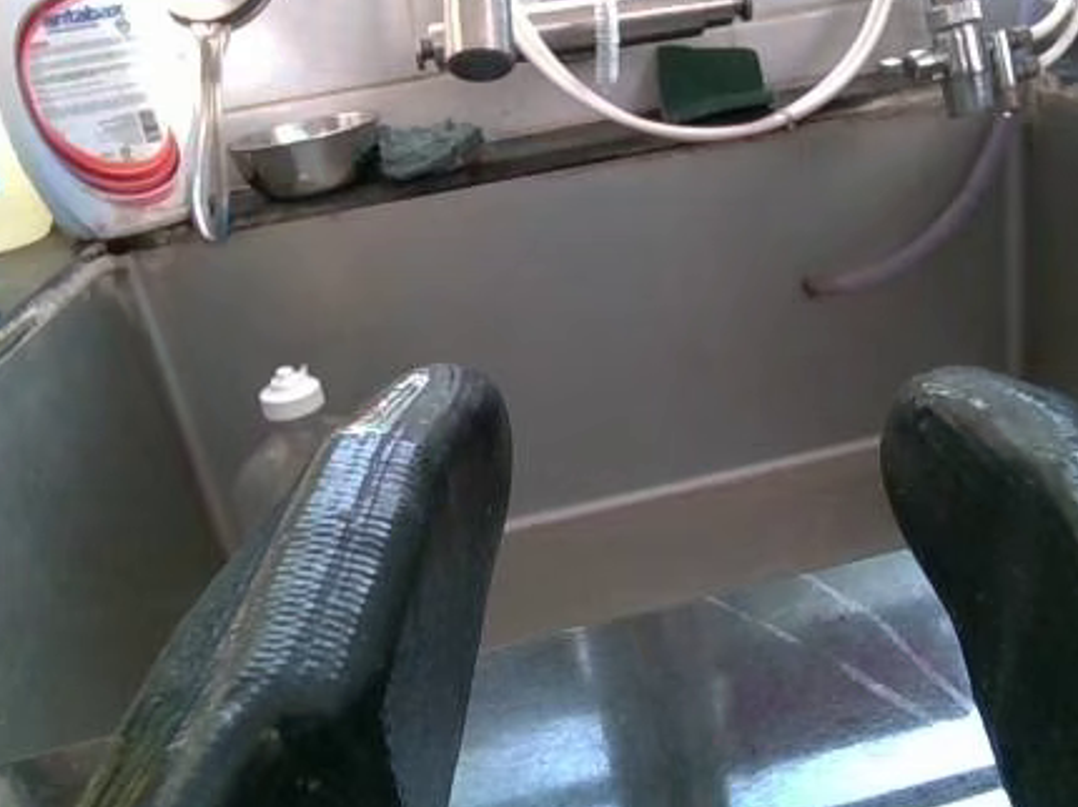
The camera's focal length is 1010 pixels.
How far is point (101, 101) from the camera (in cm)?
50.7
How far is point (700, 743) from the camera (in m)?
0.132
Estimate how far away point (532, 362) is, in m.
0.592
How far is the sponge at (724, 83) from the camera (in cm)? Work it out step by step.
Actual span: about 6.4 cm
Endpoints: (658, 83), (765, 83)
Span in the image = 765 - 658 = 107 px
Distance = focal length * actual span / span in the image = 1010 * 6.4 / 107 = 60.4 cm
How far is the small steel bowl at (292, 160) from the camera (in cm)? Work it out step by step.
Actual span: about 7.2 cm
Endpoints: (242, 171), (375, 144)
Span in the image = sqrt((375 - 242)^2 + (171 - 144)^2) = 136 px
Distance = focal length * actual span / span in the image = 1010 * 7.2 / 136 = 53.5 cm
